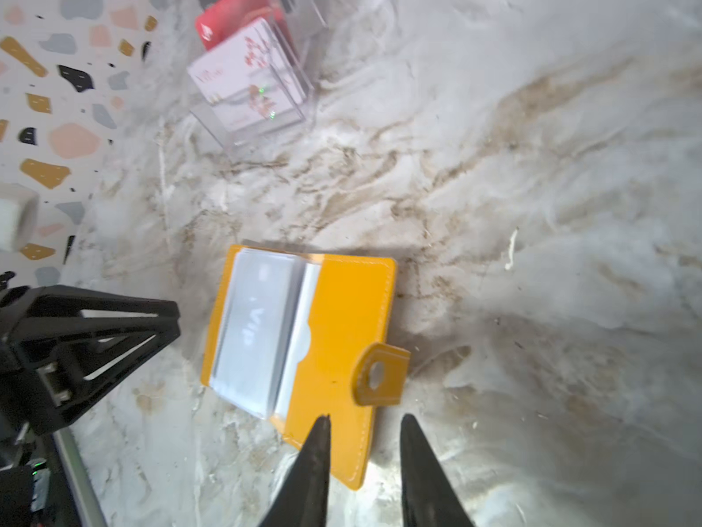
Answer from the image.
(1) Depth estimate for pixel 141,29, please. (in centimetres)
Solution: about 54.0 cm
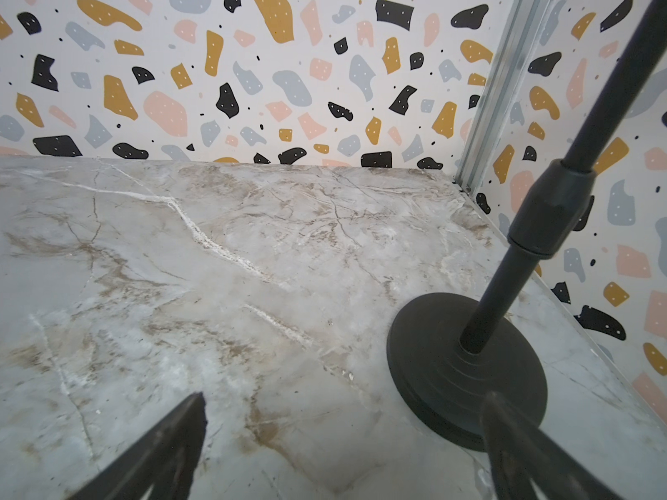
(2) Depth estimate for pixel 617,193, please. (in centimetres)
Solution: about 27.9 cm
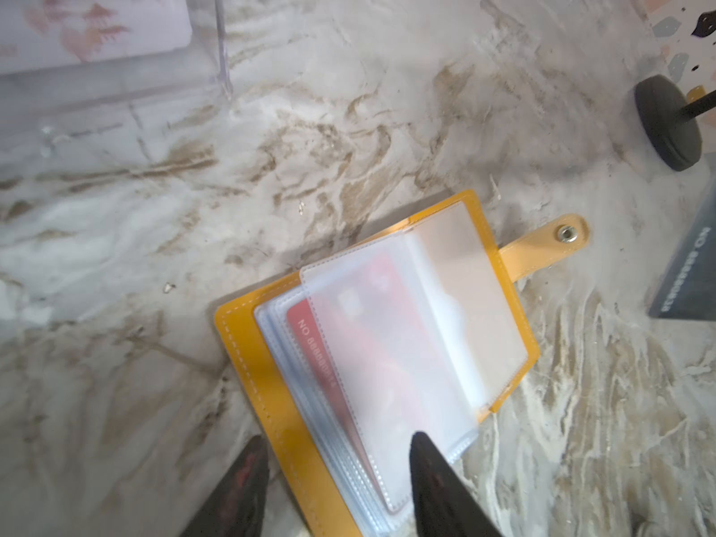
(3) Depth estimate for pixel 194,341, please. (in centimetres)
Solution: about 10.6 cm
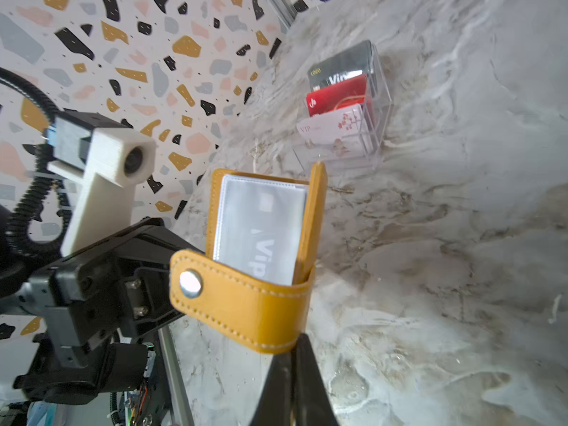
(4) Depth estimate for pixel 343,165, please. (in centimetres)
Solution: about 29.1 cm
